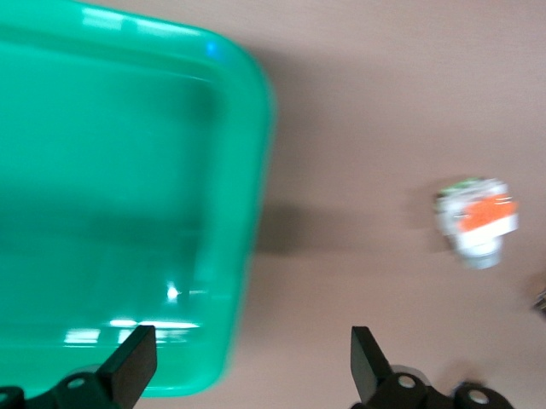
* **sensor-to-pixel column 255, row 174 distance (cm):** 18.0
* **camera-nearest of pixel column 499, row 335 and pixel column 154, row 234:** pixel column 154, row 234
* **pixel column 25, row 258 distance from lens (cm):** 21.9
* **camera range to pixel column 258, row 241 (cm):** 23.7
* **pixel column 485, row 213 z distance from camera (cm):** 21.6
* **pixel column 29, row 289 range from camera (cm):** 23.0
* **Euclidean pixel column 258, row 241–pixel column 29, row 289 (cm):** 16.5
